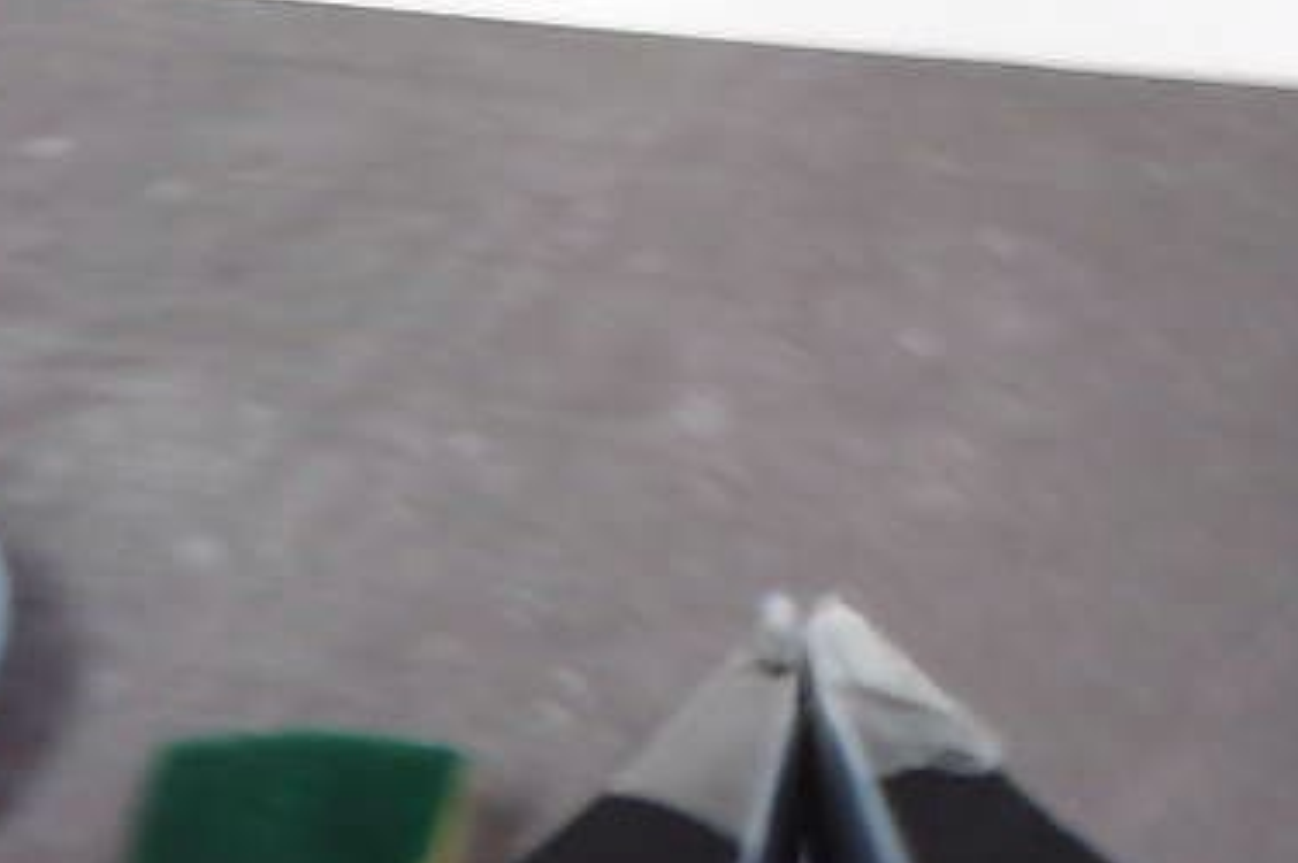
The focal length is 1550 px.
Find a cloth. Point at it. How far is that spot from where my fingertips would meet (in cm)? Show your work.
Where the fingertips would meet: pixel (806, 651), depth ~ 13.4 cm
Cloth: pixel (302, 833), depth ~ 32.2 cm
Ahead = object depth - fingertip depth = 32.2 - 13.4 = 18.8 cm
Right of the fingertips ~ -10.4 cm
Down from the fingertips ~ 7.4 cm
Distance = sqrt(ahead**2 + right**2 + down**2) = sqrt(18.8**2 + (-10.4)**2 + 7.4**2) = 22.7 cm
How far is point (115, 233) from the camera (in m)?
0.624
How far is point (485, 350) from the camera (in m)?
0.548
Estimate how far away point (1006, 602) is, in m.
0.434
